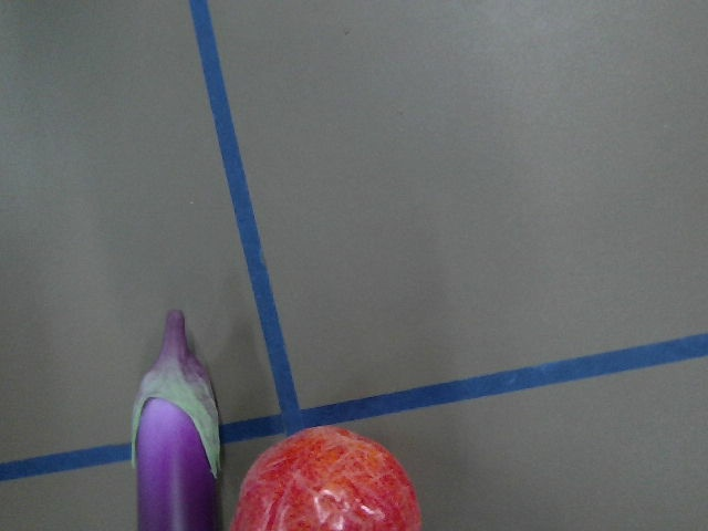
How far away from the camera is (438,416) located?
24.7cm

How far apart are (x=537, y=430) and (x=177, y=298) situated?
0.193 metres

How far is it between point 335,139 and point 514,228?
0.325ft

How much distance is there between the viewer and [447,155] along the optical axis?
0.821ft

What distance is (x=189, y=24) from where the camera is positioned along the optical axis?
276 mm

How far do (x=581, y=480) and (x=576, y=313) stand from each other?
0.253 ft

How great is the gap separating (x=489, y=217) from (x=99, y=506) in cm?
25.8

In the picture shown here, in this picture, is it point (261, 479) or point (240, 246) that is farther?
point (240, 246)

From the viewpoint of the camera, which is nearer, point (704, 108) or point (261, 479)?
point (261, 479)

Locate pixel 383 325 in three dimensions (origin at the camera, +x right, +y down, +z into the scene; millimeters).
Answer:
(14, 31, 253)

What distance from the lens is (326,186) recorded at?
0.260 meters

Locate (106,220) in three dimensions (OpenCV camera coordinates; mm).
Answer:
(-136, -24, 281)

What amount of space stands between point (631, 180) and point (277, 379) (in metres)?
0.196

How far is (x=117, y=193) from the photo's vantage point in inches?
11.02

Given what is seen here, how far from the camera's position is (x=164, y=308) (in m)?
0.273

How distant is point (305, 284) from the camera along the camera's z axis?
0.260m

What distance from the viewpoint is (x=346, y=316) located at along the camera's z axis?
25.6cm

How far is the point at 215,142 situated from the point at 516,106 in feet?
0.506

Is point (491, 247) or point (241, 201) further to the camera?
point (241, 201)

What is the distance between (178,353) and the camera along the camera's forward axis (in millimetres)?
244

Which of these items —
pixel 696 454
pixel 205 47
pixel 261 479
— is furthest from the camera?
pixel 205 47

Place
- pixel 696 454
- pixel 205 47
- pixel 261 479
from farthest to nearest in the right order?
pixel 205 47, pixel 696 454, pixel 261 479

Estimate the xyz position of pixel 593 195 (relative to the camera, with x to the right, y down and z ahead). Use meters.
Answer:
(0.112, -0.032, 0.238)
